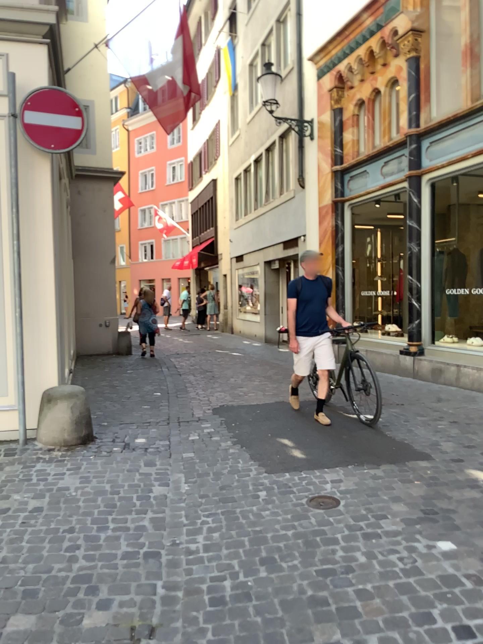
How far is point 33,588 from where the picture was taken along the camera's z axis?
7.88 ft

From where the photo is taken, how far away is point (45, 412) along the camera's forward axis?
4.50 m

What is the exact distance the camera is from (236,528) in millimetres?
2980

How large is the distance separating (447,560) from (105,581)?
5.29 feet

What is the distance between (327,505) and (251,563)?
77 centimetres

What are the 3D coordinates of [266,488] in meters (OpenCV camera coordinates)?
(0.16, 1.11, 3.53)

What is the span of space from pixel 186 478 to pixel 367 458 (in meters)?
1.38

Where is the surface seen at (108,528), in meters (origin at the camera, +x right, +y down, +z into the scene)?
(-0.75, 1.17, 2.98)

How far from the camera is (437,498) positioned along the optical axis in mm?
3270

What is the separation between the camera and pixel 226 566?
2.59 meters

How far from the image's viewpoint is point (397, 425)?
4.93 m

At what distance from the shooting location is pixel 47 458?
4129 mm

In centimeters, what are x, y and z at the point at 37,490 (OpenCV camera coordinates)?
(-134, 112, 349)

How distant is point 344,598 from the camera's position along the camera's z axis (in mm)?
2277

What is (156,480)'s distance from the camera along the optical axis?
3715 millimetres
